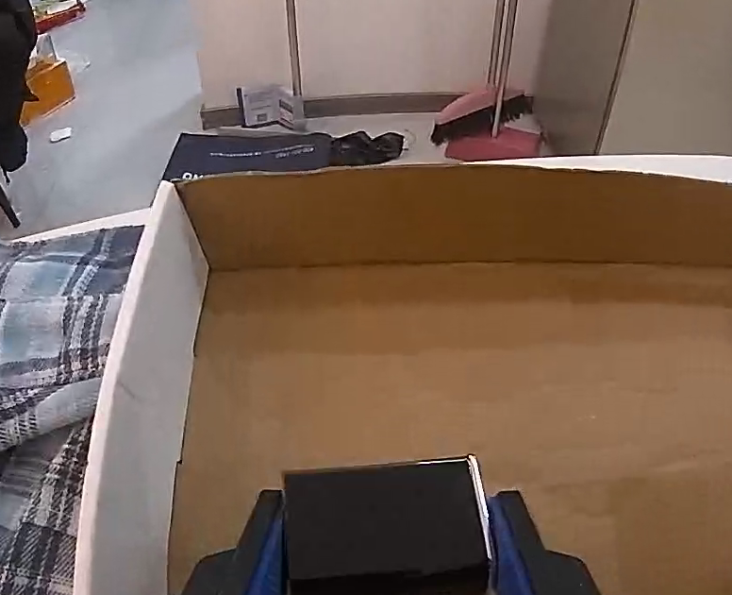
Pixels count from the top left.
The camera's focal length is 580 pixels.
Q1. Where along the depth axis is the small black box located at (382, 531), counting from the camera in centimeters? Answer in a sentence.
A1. The depth of the small black box located at (382, 531) is 10.3 cm.

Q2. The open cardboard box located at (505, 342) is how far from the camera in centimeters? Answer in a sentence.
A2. The open cardboard box located at (505, 342) is at a depth of 17.1 cm.

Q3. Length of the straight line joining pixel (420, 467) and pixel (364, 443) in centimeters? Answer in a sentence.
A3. The direct distance between pixel (420, 467) and pixel (364, 443) works out to 4.1 cm.

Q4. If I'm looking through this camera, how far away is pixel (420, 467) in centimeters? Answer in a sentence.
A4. Seen from the camera, pixel (420, 467) lies at a depth of 11.2 cm.

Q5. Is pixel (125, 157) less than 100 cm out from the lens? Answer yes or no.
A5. no

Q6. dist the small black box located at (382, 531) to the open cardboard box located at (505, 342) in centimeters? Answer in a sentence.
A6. The segment joining the small black box located at (382, 531) and the open cardboard box located at (505, 342) has a length of 8.4 cm.

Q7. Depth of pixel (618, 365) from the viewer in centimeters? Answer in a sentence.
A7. The camera sees pixel (618, 365) at a depth of 16.6 cm.

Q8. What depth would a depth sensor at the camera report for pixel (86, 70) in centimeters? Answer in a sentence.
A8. From where the picture was taken, pixel (86, 70) is about 200.5 cm away.

